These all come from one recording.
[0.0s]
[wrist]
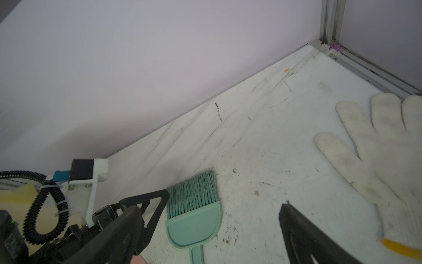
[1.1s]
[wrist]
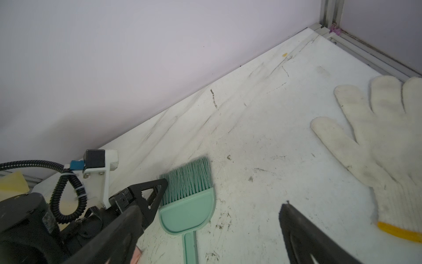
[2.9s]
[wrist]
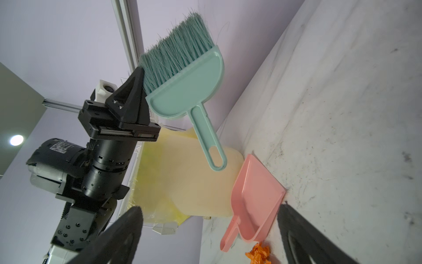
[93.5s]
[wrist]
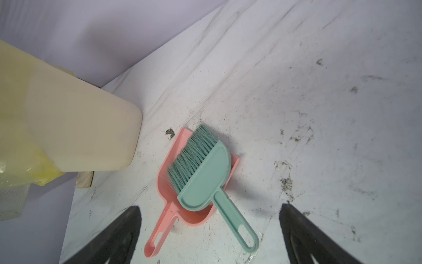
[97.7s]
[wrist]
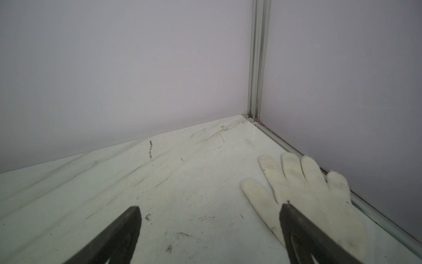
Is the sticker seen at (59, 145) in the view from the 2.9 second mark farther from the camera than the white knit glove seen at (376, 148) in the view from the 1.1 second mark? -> yes
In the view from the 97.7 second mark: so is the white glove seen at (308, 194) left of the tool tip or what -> no
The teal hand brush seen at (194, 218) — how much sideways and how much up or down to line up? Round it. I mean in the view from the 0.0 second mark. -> left by 1 in, then down by 7 in
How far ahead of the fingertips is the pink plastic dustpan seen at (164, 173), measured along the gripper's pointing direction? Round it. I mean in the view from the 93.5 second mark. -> 7 in
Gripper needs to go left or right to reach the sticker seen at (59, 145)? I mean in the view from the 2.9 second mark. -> left
